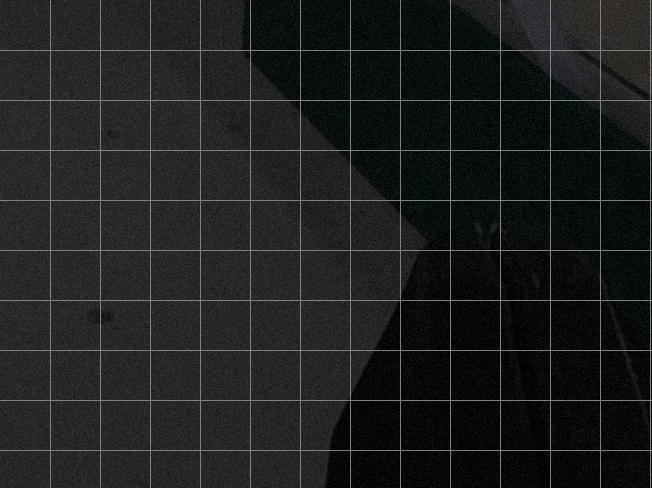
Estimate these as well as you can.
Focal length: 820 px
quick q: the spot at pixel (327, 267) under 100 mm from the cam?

no

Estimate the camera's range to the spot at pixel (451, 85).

approximately 171 mm

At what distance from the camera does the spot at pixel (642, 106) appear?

approximately 139 mm

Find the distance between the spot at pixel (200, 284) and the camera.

approximately 178 mm

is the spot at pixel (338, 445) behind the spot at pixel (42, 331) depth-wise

no

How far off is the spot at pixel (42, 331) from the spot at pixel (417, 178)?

approximately 86 mm

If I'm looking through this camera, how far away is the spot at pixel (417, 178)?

approximately 192 mm

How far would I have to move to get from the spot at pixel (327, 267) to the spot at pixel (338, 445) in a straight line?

approximately 118 mm

